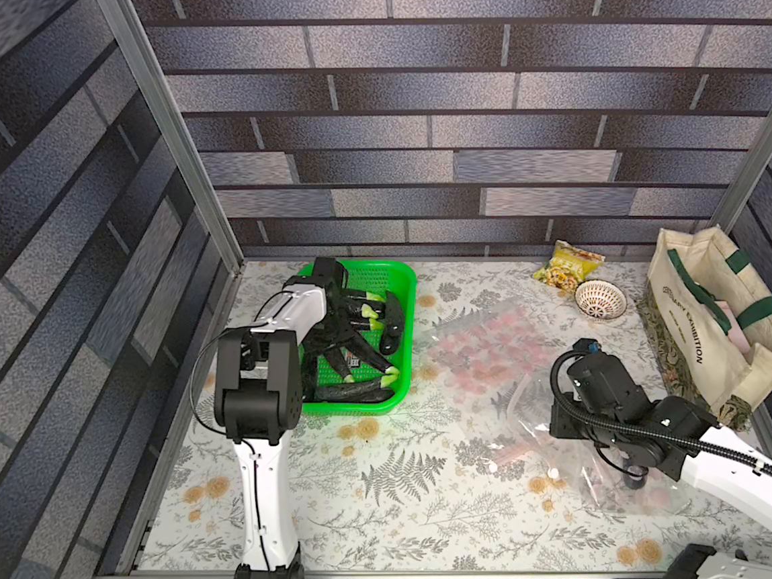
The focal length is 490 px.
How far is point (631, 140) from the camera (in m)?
1.03
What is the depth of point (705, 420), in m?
0.54
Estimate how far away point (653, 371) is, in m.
1.03
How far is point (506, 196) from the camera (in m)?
1.14
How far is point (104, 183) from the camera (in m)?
0.79
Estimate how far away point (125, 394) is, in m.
0.85
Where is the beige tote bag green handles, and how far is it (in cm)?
(734, 335), 91.1 cm
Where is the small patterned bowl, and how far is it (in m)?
(598, 297), 1.133 m
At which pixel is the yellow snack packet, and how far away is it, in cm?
(568, 266), 116.2 cm
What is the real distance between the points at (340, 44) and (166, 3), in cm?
28.8
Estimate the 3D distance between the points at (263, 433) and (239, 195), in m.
0.71
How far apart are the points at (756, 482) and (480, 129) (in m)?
0.79
